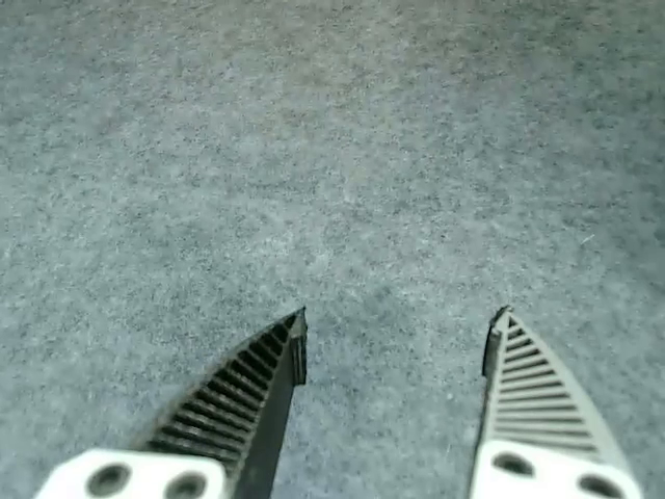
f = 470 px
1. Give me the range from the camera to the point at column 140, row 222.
Approx. 9.0 in.
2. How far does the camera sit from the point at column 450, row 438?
Approx. 6.1 in.
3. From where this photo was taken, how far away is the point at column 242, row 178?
Approx. 9.1 in.
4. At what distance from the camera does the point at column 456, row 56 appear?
Approx. 9.7 in.
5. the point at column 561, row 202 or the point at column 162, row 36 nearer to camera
The point at column 561, row 202.
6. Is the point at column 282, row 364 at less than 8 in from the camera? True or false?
True.
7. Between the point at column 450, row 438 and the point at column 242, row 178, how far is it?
Approx. 5.9 in.
